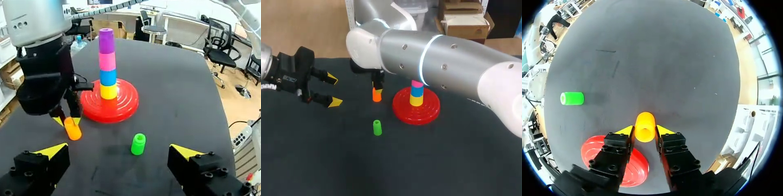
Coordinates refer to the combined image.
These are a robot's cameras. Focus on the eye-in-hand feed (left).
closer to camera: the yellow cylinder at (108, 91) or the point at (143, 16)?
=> The closer one is the yellow cylinder at (108, 91).
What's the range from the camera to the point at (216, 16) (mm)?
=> Depth: 2078 millimetres.
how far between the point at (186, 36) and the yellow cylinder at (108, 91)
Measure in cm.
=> Roughly 277.9 centimetres.
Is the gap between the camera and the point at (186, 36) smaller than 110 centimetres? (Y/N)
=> N
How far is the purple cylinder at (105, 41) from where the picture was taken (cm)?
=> 27.0 centimetres from the camera.
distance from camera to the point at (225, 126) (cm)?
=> Close to 35.0 centimetres.
